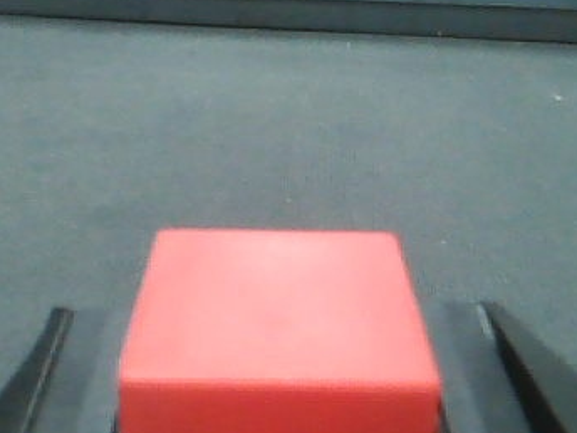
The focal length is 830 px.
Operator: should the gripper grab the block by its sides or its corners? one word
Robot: Sides
Operator: What's the camera depth reading for the point at 280,398?
Robot: Looks like 8.7 centimetres.
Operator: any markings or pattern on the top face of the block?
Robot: No, plain and unmarked
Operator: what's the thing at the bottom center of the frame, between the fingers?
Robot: It's a red block with a smooth surface.
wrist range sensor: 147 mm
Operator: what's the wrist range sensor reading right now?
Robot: 147 mm
Operator: Does the dark mat at 233,146 sit beyond the 50 centimetres mark from the camera? True or false?
Robot: true
Operator: Need depth of the spot at 410,190 from the camera.
Robot: 63.2 centimetres or so.
